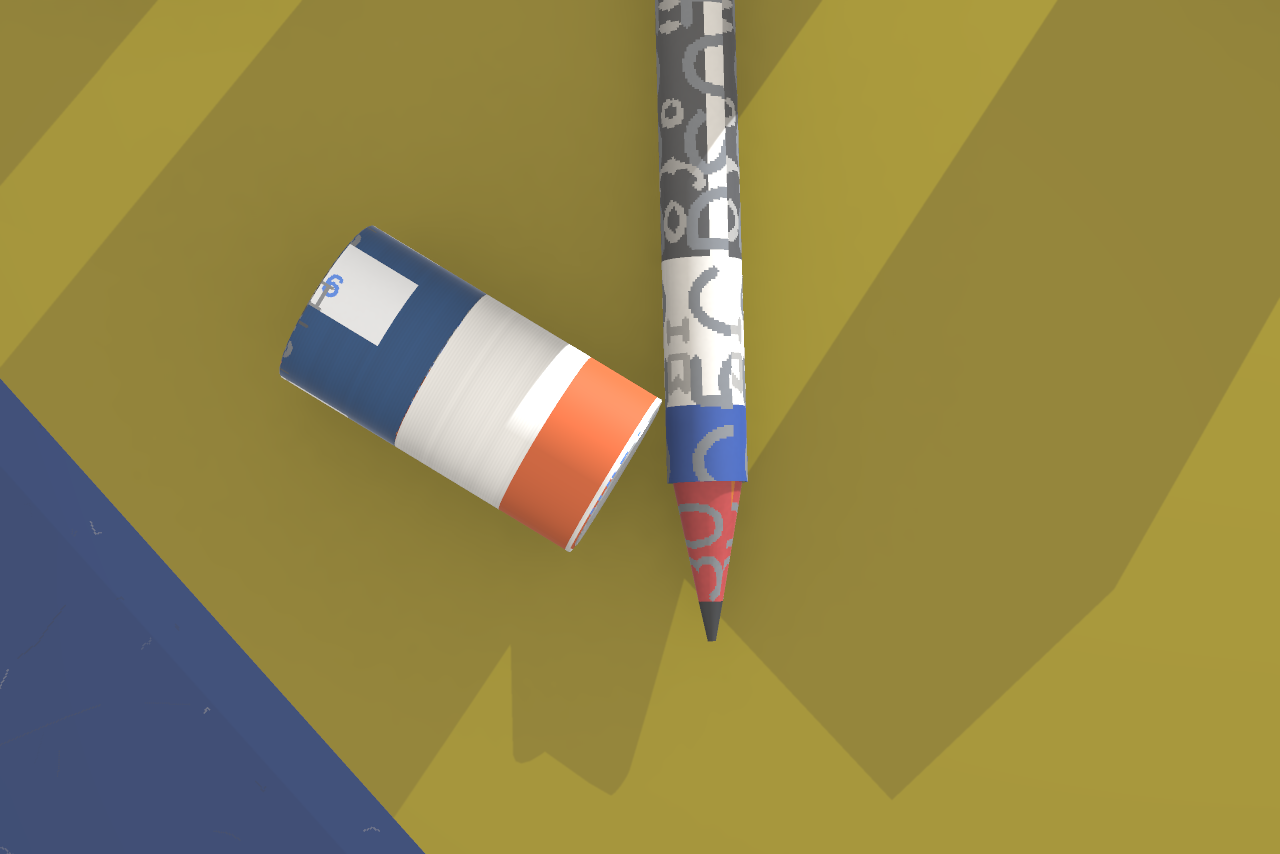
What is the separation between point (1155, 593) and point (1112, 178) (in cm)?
6.4

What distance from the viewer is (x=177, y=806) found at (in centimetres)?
90.9

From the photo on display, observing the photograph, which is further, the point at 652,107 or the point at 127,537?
the point at 127,537

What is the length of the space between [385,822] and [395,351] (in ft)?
1.991

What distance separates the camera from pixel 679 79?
13.60 inches

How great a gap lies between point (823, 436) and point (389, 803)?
0.086 metres

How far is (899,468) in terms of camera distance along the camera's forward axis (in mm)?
353

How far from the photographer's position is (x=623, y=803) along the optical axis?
350 mm

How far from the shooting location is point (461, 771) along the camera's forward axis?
13.80 inches

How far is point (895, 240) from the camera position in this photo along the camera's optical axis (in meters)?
0.355

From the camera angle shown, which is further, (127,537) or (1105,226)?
(127,537)

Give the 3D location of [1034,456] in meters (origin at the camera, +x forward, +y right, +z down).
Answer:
(0.354, 0.060, 0.004)

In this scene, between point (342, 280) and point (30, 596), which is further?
point (30, 596)

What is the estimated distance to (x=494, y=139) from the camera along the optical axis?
356 mm

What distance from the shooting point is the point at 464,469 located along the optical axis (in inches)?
13.10

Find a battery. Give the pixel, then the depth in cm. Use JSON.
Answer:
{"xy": [467, 386], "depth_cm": 32.8}

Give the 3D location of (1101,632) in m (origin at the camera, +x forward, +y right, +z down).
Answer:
(0.352, 0.070, 0.031)

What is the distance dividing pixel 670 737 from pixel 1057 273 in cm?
9.2
